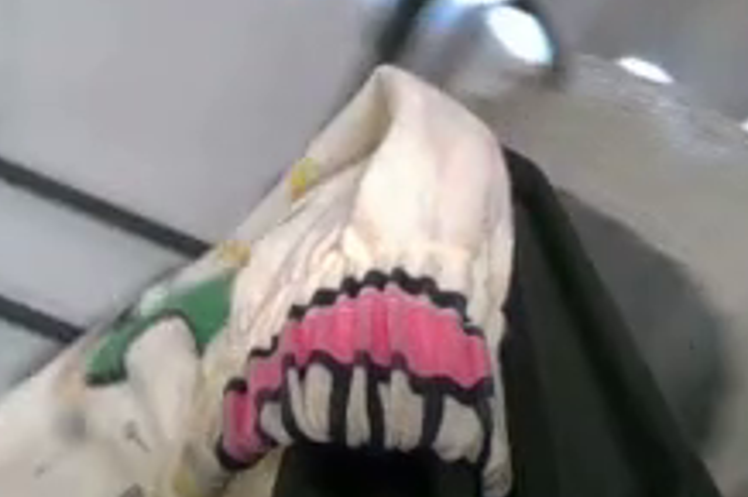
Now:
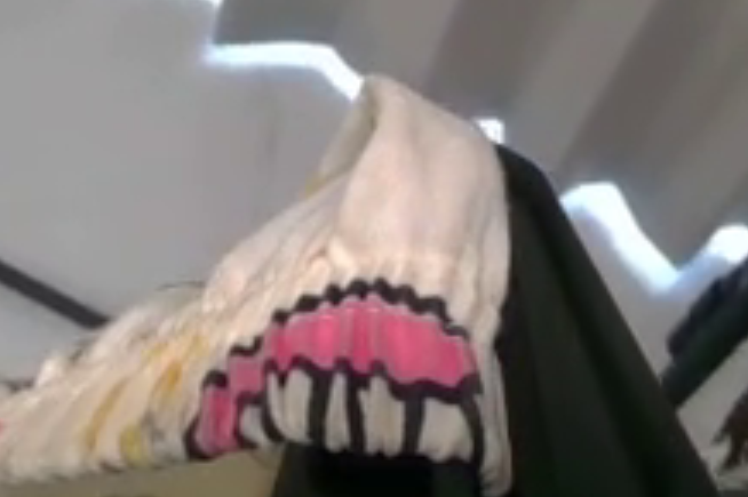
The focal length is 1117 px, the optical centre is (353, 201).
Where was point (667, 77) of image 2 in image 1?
out of view
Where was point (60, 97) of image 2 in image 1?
out of view
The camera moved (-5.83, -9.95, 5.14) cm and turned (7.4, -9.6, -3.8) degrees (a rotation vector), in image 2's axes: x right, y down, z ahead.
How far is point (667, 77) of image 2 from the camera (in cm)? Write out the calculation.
Same point in image 1: out of view, so can't triangulate
Depth ≈ 119.1 cm
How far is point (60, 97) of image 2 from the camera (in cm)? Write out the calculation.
Same point in image 1: out of view, so can't triangulate
Depth ≈ 125.9 cm
